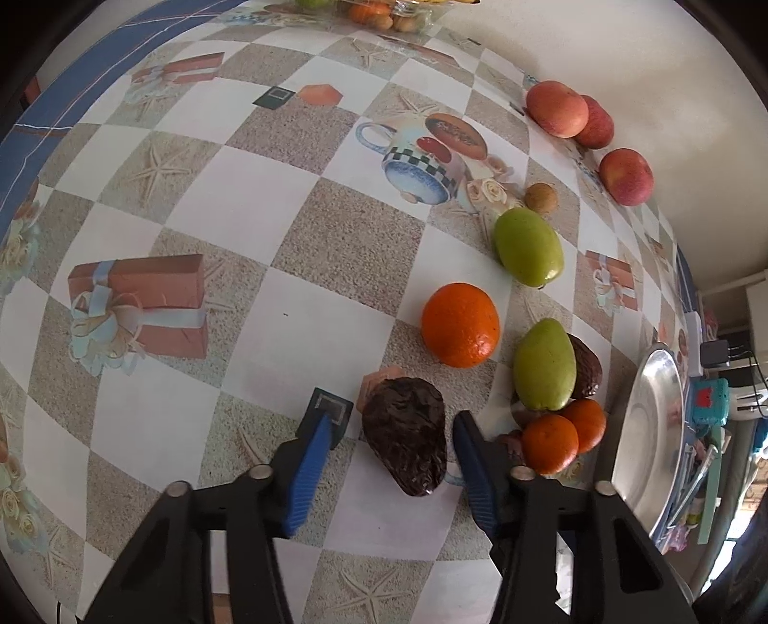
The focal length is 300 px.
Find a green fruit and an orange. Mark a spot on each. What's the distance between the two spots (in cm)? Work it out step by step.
Green fruit: at (545, 360), depth ≈ 13.5 cm
Orange: at (460, 319), depth ≈ 12.0 cm
Gap in the image plane ≈ 5.4 cm
Depth gap = 13.5 − 12.0 = 1.5 cm
Straight-line distance = √(gap in the image plane² + depth gap²) = √(5.4² + 1.5²) = 5.6 cm
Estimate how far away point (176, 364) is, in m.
0.10
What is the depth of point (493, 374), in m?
0.16
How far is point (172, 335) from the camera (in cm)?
10.6
